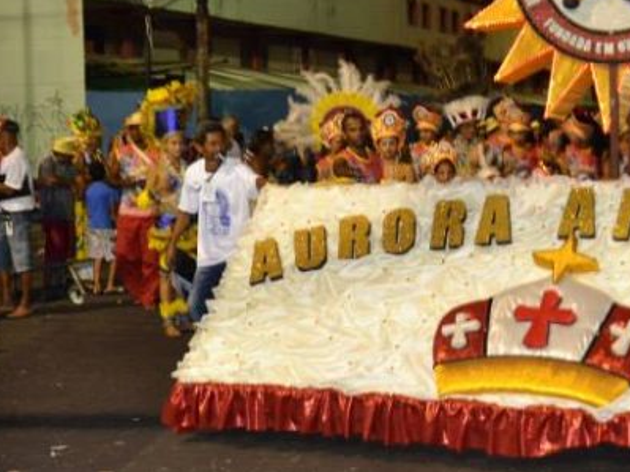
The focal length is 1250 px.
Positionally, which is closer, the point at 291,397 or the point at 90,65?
the point at 291,397

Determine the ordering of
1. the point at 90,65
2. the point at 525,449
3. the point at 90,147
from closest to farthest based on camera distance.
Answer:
1. the point at 525,449
2. the point at 90,147
3. the point at 90,65

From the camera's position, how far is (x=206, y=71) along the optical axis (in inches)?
791

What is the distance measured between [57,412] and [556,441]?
3381mm

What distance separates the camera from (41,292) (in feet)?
48.2

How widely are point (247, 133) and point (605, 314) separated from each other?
712 inches

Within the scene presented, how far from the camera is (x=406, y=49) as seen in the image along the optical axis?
4615cm

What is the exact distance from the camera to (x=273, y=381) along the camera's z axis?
23.9 ft

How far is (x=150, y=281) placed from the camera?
42.2 ft

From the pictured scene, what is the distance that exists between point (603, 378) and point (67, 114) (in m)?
18.8

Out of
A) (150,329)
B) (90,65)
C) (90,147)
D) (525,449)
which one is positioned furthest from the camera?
(90,65)

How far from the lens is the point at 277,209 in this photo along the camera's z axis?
7.83 meters

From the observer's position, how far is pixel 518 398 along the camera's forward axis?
22.1ft

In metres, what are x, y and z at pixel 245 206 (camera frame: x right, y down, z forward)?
(-0.53, -0.23, 9.43)

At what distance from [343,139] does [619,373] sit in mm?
4012

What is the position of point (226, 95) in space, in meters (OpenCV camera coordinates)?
(-1.77, -2.82, 24.85)

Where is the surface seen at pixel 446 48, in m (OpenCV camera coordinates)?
(4.76, -6.83, 45.08)

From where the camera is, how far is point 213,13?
32.3 m

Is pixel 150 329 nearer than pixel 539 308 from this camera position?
No

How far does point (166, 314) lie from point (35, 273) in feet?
19.6

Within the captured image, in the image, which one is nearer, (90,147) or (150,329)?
(150,329)

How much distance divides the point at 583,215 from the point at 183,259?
17.5ft

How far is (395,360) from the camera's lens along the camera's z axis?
7.10 meters
